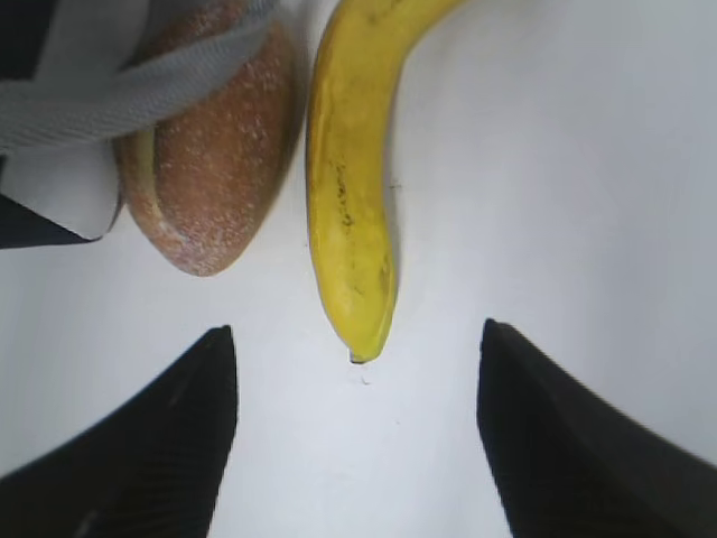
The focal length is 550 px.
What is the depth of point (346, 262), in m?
0.23
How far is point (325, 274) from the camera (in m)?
0.23
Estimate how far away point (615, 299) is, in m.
0.25
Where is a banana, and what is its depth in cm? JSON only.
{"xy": [370, 39], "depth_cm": 21.4}
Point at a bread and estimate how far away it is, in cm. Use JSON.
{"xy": [199, 174], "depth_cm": 20.7}
